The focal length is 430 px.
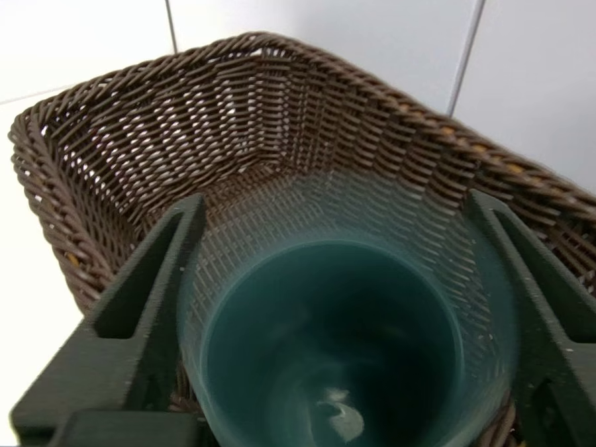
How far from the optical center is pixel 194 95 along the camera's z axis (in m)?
0.304

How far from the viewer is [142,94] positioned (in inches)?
11.13

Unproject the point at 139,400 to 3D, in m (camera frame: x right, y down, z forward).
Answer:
(-0.026, 0.029, 0.069)

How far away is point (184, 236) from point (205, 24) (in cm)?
40.5

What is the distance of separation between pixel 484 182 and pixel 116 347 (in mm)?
192

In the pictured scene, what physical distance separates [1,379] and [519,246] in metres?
0.265

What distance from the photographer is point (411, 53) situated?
0.238 meters

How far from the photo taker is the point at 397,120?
245mm

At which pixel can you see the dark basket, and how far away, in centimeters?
(86,157), 26.7 centimeters

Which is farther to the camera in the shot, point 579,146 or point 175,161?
point 175,161

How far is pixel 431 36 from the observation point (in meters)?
0.223

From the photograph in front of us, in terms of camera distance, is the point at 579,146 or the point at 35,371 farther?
the point at 35,371

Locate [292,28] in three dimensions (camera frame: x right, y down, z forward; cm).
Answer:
(-0.4, -14.5, 32.0)

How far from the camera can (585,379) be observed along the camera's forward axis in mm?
68

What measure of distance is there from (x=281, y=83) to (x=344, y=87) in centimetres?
6.7

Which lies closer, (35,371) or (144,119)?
(35,371)

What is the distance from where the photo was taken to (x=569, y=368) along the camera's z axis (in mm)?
70

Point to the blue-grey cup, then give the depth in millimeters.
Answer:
(344,341), 154 millimeters

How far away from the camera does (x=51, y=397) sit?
63 mm
